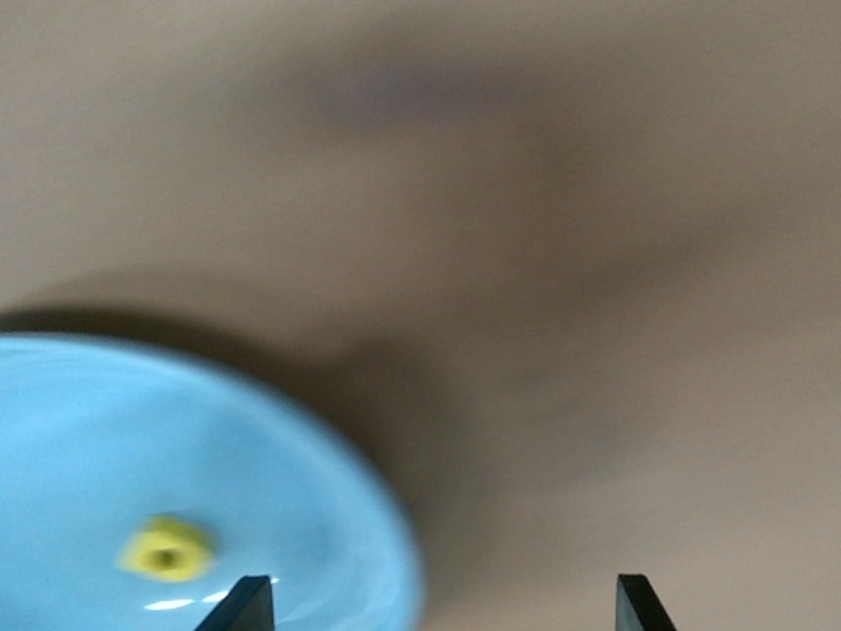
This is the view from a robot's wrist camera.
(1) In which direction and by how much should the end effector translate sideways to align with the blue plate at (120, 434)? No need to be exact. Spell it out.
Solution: Eleven centimetres left
